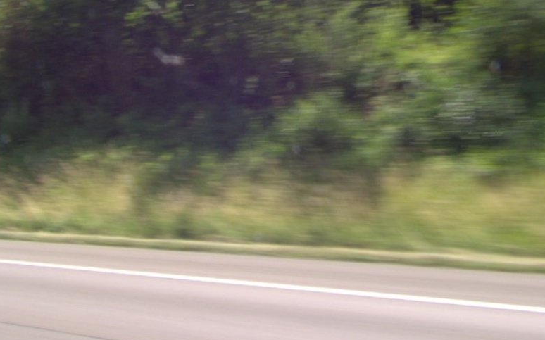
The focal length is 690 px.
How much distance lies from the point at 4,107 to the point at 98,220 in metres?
14.6

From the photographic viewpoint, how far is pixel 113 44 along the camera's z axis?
93.1 ft

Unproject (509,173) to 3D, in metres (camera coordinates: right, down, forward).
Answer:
(5.53, 0.08, 16.57)

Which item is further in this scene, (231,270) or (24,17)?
(24,17)

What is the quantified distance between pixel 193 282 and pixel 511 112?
1104cm

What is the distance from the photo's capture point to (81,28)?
28.3m

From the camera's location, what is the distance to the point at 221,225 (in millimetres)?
17254

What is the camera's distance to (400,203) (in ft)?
53.4

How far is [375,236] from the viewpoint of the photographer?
1537cm

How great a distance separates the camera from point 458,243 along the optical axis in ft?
47.5

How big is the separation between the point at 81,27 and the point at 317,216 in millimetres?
17367

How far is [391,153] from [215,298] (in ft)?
34.8

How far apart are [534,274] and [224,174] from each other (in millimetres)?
10607

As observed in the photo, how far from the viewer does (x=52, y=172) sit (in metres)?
23.7

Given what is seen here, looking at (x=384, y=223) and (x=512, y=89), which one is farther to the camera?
(x=512, y=89)

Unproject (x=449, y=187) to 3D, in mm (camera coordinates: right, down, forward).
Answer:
(4127, 395, 16502)

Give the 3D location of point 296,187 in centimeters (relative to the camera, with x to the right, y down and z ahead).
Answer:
(61, 44, 1823)

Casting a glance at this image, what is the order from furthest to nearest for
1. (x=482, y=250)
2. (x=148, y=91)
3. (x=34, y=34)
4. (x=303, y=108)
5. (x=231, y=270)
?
(x=34, y=34) → (x=148, y=91) → (x=303, y=108) → (x=482, y=250) → (x=231, y=270)

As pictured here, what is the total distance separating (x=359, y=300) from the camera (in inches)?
346

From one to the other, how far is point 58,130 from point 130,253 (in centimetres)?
1500

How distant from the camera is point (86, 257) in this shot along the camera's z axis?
1341 centimetres

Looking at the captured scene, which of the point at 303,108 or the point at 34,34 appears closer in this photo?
the point at 303,108

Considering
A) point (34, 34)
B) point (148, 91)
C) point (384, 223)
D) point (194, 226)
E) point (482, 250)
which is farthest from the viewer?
point (34, 34)
